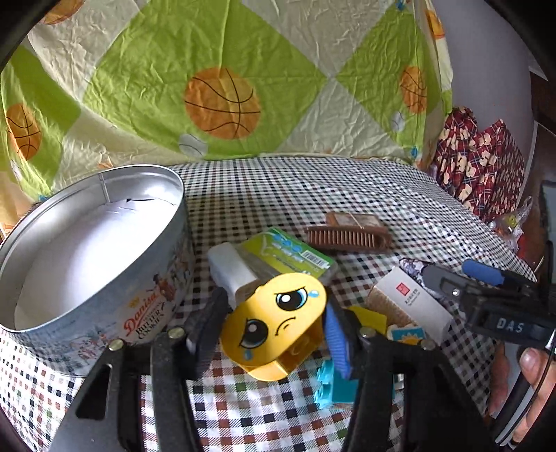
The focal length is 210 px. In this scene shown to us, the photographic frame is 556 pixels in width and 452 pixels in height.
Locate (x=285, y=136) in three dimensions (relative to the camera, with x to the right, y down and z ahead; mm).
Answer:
(32, -229, 442)

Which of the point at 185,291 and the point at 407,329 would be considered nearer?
the point at 407,329

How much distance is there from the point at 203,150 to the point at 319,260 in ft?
1.228

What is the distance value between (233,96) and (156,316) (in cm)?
40.0

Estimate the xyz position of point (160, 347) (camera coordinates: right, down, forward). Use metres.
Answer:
(-0.041, 0.041, 0.063)

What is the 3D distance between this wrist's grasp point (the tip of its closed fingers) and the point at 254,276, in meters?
0.018

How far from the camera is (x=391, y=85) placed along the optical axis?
39.8 cm

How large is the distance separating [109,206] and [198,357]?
12.04 inches

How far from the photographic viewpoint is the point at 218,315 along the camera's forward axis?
0.098 meters

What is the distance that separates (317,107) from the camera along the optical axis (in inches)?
16.09

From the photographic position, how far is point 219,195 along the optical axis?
0.312 meters

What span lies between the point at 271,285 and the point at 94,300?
0.100 meters

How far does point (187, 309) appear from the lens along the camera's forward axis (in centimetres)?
15.4

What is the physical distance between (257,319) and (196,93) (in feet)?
1.342

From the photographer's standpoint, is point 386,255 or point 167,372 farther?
point 386,255

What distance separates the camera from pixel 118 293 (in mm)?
93

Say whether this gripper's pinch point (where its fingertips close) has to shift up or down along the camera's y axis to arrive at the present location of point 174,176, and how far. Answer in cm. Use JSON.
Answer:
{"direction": "up", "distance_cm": 10.2}

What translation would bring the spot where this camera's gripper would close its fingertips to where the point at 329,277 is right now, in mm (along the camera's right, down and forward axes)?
(48, -2, 37)

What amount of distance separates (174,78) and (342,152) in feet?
1.423

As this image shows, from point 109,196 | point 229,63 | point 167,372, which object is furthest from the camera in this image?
point 229,63

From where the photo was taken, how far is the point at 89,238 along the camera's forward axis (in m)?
0.203

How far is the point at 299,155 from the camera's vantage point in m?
0.488

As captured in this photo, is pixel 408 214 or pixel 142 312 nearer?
pixel 142 312

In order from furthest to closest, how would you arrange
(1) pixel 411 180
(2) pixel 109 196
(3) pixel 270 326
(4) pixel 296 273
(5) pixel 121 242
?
(1) pixel 411 180, (2) pixel 109 196, (5) pixel 121 242, (4) pixel 296 273, (3) pixel 270 326

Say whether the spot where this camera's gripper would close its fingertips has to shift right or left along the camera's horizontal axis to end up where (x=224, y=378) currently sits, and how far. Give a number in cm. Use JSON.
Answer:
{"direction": "left", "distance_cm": 3.0}

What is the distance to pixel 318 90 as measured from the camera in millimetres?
382

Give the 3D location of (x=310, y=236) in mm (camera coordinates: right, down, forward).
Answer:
(39, -1, 215)
